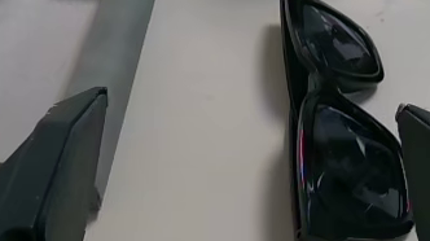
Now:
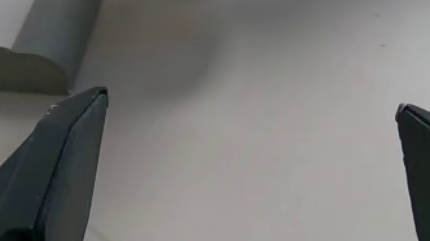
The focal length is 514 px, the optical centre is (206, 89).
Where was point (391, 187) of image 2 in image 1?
out of view
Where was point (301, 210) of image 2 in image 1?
out of view
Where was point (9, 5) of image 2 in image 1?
[29, 102]
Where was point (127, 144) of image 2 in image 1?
out of view
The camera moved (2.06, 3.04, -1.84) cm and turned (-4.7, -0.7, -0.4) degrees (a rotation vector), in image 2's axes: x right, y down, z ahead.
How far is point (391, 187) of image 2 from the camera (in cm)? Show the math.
Match in image 1: out of view, so can't triangulate
Depth by eye ~ 20.9 cm
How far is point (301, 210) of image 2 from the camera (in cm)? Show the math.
Match in image 1: out of view, so can't triangulate
Depth by eye ~ 20.2 cm
